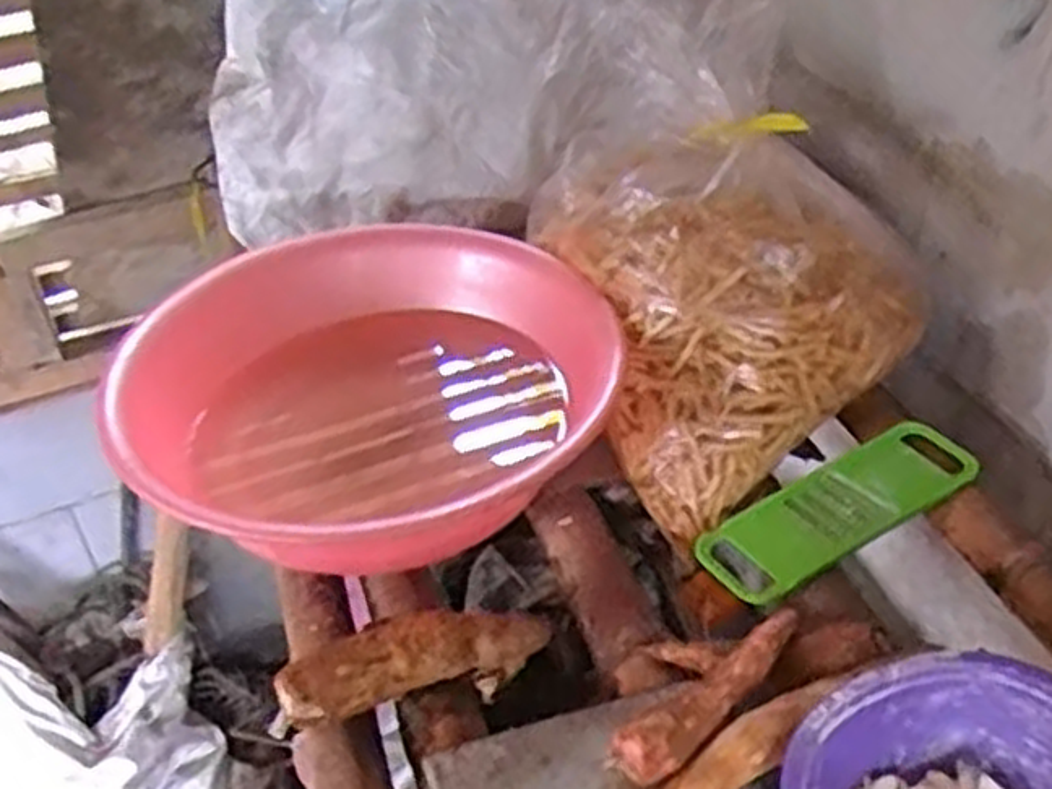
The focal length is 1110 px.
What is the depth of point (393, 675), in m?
0.733
